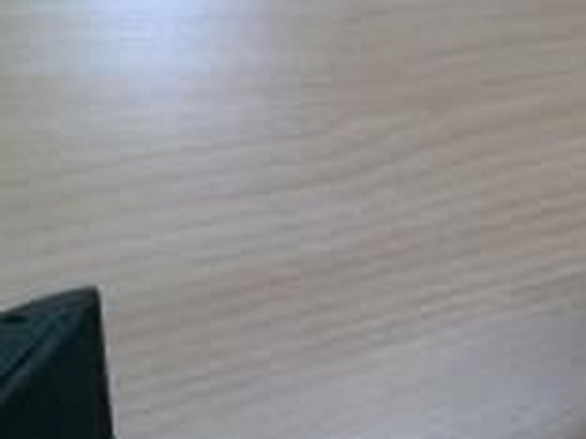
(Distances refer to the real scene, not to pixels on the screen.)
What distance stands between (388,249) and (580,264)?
55 millimetres

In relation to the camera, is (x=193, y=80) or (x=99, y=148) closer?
(x=99, y=148)

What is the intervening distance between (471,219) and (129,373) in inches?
4.03

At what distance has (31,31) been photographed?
0.256 meters

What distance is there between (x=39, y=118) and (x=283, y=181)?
6.8 cm

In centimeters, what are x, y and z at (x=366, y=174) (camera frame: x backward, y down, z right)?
(-23.3, -1.2, 2.1)

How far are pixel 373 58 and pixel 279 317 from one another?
10.9cm

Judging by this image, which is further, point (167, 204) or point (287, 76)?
point (287, 76)

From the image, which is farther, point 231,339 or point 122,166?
point 122,166

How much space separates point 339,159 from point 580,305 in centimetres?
7.8

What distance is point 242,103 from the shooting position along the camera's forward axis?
247mm

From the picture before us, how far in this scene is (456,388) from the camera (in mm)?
188

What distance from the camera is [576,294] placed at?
21.2 cm

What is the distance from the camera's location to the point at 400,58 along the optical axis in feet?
0.889

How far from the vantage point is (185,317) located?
19.3 cm

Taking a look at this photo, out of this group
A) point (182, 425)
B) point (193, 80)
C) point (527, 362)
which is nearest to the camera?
point (182, 425)

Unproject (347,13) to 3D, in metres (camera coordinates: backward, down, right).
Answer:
(-0.284, -0.070, 0.019)

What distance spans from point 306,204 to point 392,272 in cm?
3.1

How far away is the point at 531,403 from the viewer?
0.612 ft

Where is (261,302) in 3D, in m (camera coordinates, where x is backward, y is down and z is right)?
(-0.198, 0.020, -0.007)

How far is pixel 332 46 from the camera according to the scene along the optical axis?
0.886ft

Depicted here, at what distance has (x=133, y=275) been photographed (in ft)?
0.653

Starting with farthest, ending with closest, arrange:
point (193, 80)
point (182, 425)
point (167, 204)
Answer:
point (193, 80) > point (167, 204) > point (182, 425)
